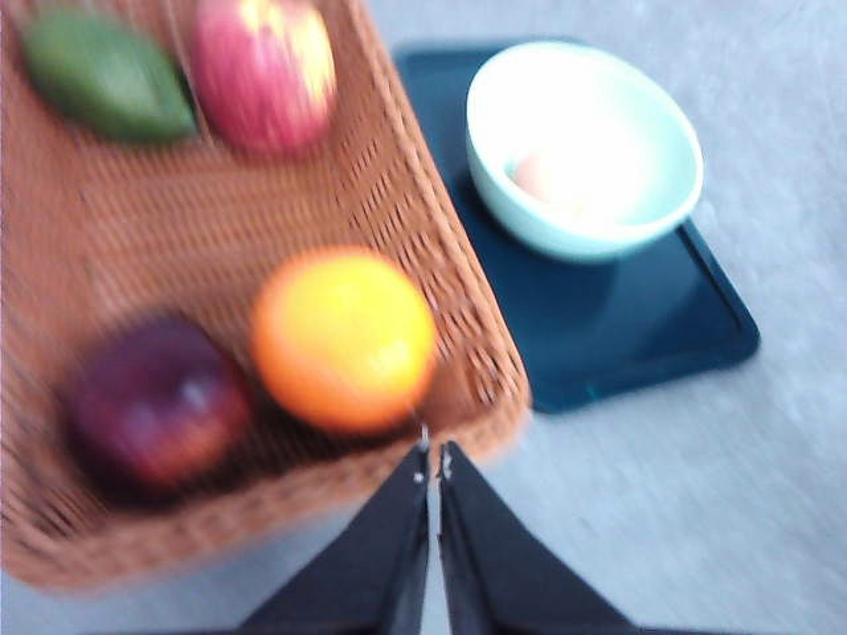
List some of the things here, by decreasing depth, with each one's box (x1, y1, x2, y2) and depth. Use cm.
1. light green bowl: [467, 41, 704, 262]; 38.6 cm
2. dark blue tray: [397, 46, 760, 413]; 36.5 cm
3. brown woven basket: [1, 0, 528, 587]; 29.4 cm
4. red apple: [191, 0, 336, 152]; 28.4 cm
5. green avocado: [22, 8, 196, 143]; 28.0 cm
6. orange fruit: [251, 247, 437, 434]; 23.1 cm
7. red apple: [66, 316, 251, 495]; 20.7 cm

